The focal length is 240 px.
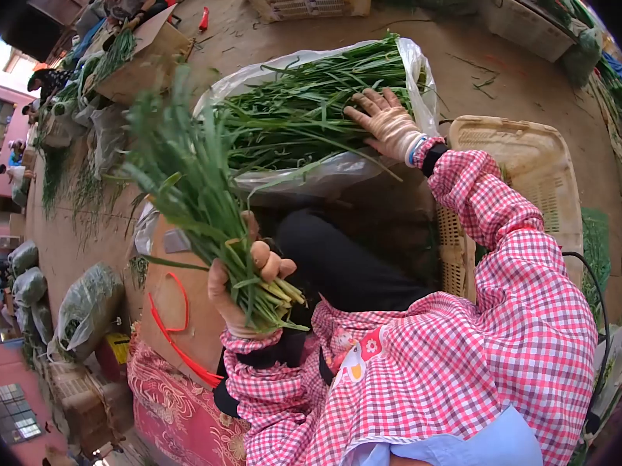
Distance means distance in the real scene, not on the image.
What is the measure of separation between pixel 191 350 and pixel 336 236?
23.47 inches

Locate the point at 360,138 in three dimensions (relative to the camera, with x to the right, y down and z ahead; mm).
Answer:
(104, -195, 460)

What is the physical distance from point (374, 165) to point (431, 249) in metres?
0.506

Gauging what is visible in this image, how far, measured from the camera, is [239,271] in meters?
0.250

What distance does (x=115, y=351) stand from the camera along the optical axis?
0.917 m

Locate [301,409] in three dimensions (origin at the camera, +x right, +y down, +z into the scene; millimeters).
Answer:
(-15, 306, 331)

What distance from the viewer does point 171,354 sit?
652 mm

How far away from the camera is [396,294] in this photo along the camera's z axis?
414 millimetres

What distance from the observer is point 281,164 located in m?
0.506

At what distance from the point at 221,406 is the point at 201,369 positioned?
0.213 metres

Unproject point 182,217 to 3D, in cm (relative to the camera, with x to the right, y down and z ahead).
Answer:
(-13.6, -1.7, 22.6)

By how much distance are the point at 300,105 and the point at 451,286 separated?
653 mm

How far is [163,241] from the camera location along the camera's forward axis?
26.70 inches

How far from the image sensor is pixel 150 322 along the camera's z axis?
67.8 cm

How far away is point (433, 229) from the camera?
79.7 cm

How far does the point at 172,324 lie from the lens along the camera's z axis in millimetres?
658
